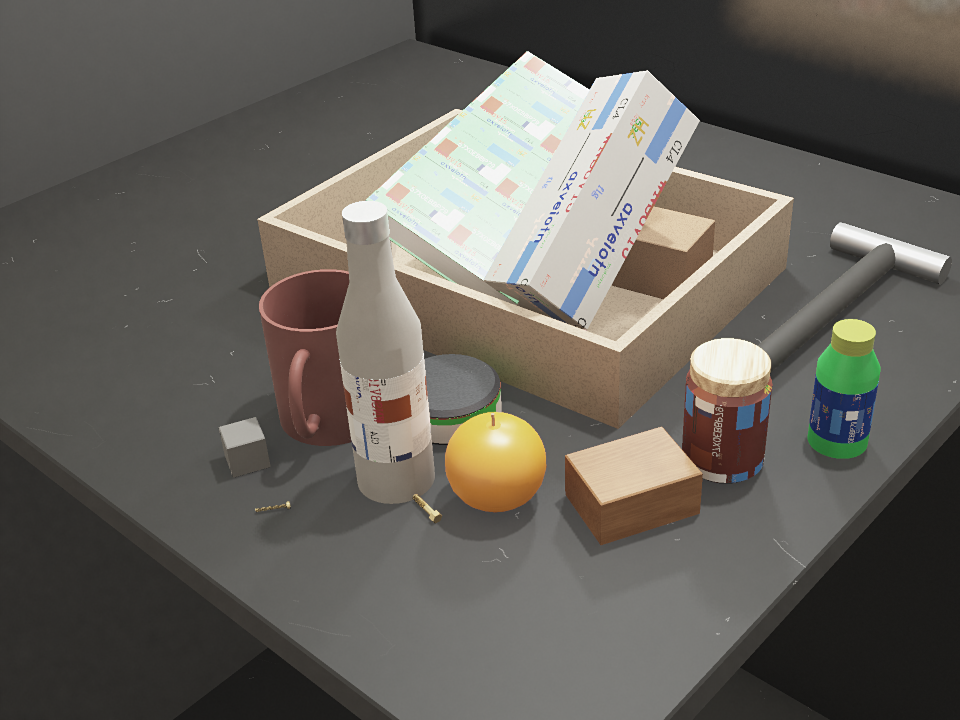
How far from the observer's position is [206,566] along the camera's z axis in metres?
0.854

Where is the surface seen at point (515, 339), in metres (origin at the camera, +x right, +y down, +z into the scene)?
(0.029, -0.017, 0.983)

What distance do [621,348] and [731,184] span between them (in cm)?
29.6

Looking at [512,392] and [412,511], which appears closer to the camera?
[412,511]

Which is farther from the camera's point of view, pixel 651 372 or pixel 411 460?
pixel 651 372

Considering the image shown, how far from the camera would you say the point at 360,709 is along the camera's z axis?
0.765m

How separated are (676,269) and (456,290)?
21.4 cm

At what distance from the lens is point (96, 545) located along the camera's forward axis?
5.322ft

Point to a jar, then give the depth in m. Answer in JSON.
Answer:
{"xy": [727, 409], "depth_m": 0.852}

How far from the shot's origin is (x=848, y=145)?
133.6 centimetres

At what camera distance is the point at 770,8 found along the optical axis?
1.324 metres

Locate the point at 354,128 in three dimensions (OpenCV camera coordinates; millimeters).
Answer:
(-154, -284, 1470)

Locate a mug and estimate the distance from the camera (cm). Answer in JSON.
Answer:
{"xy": [307, 355], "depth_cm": 90.3}

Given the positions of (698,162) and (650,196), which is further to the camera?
(698,162)

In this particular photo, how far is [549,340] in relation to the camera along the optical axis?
0.959 metres

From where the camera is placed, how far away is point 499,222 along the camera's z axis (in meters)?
1.047

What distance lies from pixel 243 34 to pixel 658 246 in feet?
2.275

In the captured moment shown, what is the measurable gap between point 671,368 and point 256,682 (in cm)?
116.7

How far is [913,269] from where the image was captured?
3.648 feet
